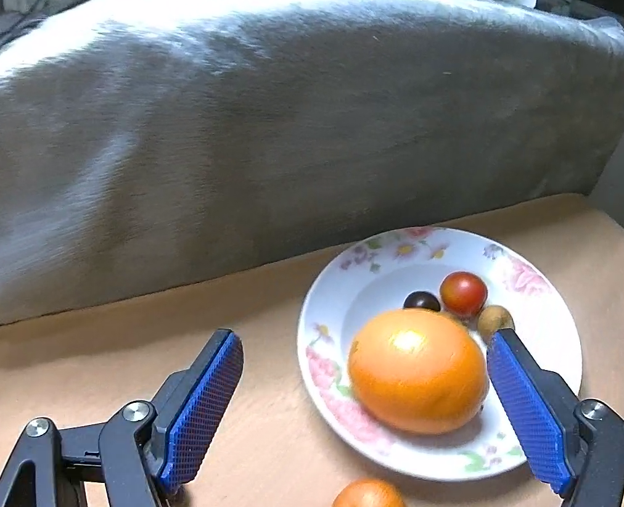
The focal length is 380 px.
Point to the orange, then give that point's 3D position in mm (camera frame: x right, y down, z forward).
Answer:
(418, 370), at (47, 54, 164)

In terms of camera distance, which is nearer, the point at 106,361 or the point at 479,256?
the point at 106,361

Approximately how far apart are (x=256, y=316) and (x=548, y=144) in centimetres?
27.8

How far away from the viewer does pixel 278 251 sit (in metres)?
0.261

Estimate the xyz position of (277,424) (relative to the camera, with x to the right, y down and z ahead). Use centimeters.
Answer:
(-2.3, 9.9, 20.6)

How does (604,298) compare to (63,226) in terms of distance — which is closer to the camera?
(63,226)

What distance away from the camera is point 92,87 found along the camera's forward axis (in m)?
0.152

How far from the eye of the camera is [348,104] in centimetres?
20.1

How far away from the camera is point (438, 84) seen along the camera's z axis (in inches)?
8.23

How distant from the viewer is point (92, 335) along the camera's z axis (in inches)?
9.27

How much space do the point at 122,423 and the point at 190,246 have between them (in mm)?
159

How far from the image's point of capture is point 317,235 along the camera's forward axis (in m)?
0.265

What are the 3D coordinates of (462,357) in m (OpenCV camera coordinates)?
(0.070, 0.051, 0.166)

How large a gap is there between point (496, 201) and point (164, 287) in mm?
279

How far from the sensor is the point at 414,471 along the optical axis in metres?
0.157

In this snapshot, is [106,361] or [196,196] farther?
[106,361]

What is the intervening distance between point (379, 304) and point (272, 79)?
0.157 metres

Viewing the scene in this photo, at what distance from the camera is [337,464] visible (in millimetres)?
189
